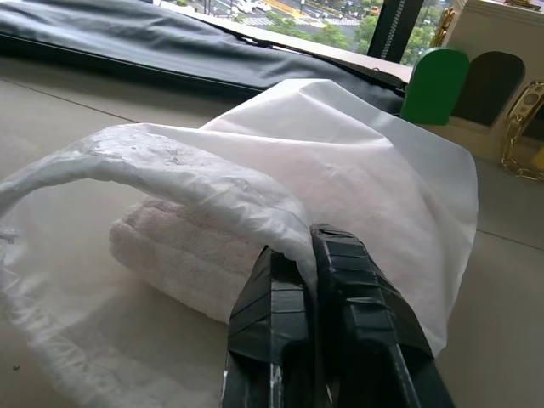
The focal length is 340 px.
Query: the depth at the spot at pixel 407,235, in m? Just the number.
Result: 0.125
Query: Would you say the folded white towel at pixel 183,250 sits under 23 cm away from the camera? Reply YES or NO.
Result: YES.
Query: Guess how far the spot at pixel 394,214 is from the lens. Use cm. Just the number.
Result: 13.0
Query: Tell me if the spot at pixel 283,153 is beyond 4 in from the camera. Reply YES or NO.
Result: YES.
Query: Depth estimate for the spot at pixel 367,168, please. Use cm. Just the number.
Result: 14.3
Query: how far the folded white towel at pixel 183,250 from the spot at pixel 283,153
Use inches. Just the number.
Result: 2.3
